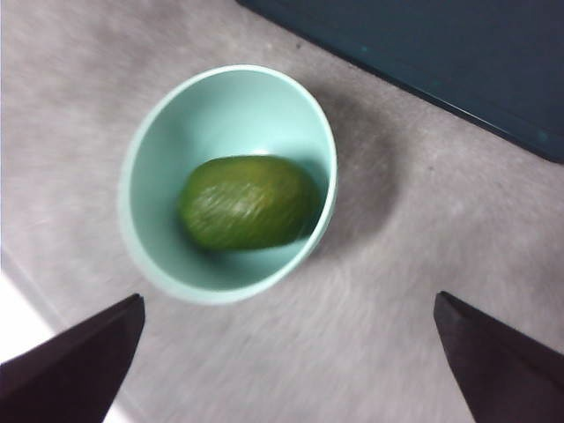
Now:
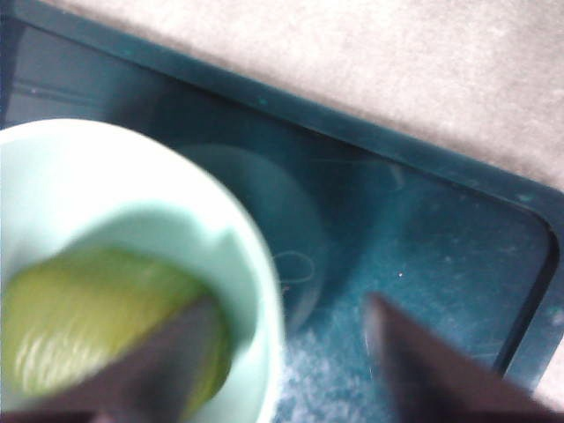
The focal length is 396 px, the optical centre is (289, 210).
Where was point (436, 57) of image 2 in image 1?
out of view
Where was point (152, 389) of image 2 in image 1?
on the gripper
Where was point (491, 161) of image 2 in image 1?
out of view
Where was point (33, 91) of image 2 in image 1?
out of view
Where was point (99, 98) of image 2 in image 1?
out of view
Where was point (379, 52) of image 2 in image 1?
out of view
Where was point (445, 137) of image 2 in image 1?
out of view
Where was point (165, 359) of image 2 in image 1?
on the gripper
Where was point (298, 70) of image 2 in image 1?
out of view
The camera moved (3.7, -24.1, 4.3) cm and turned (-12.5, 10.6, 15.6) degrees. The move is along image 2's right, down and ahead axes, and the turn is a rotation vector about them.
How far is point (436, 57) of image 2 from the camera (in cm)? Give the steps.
Match in image 1: out of view, so can't triangulate
Estimated depth ≈ 14.0 cm
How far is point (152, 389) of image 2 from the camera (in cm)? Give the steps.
Match in image 1: it moves with the camera, so can't triangulate
Estimated depth ≈ 7.8 cm
